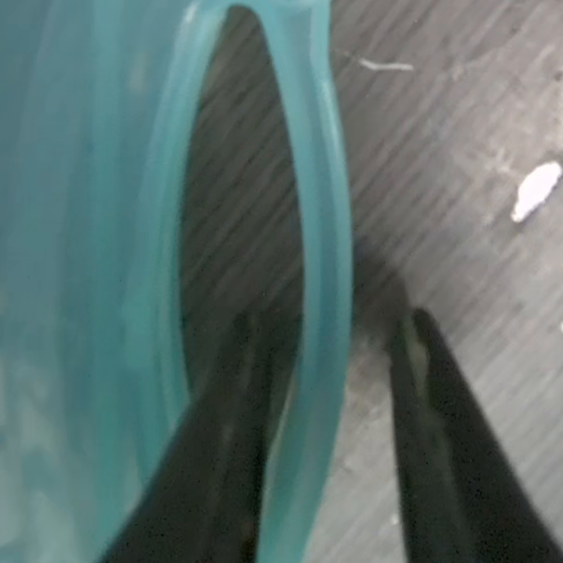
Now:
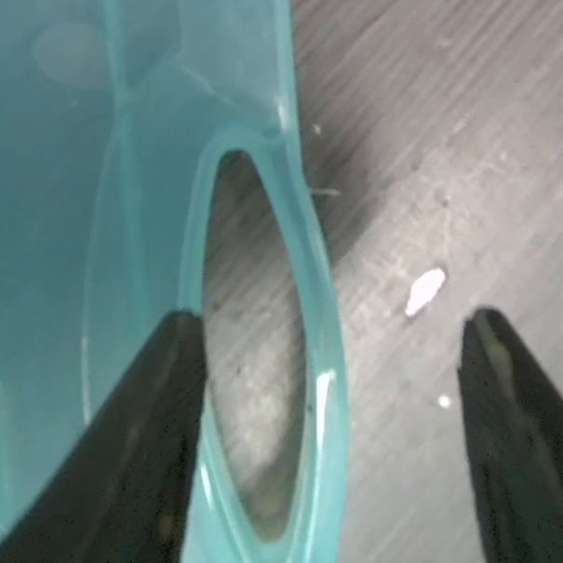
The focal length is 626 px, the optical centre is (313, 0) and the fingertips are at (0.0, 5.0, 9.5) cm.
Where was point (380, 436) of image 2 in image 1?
[486, 370]
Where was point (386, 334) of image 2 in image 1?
[489, 244]
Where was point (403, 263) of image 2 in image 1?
[505, 155]
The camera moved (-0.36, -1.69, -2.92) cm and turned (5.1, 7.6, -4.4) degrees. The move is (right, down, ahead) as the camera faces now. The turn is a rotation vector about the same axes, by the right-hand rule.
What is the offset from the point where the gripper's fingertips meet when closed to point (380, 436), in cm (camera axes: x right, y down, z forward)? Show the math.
In image 1: (486, 370)
Lens distortion: small, but non-square pixels can throw off triangulation
Depth by eye ≈ 12.5 cm
Right of the camera ≈ 1.3 cm
Down from the camera ≈ 8.2 cm
From the fingertips = (right, down, depth) − fingertips = (1.3, 8.2, 12.5) − (0.0, 5.0, 9.5) = (1.3, 3.2, 3.0) cm
Would the fingertips close on that exact spot? no
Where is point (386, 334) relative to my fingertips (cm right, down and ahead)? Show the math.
In image 1: (489, 244)
Lens distortion: small, but non-square pixels can throw off triangulation
Depth by eye ≈ 12.5 cm
Right of the camera ≈ 1.4 cm
Down from the camera ≈ 6.3 cm
From the fingertips = (right, down, depth) − fingertips = (1.4, 6.3, 12.5) − (0.0, 5.0, 9.5) = (1.4, 1.3, 3.0) cm
Would the fingertips close on that exact spot? no
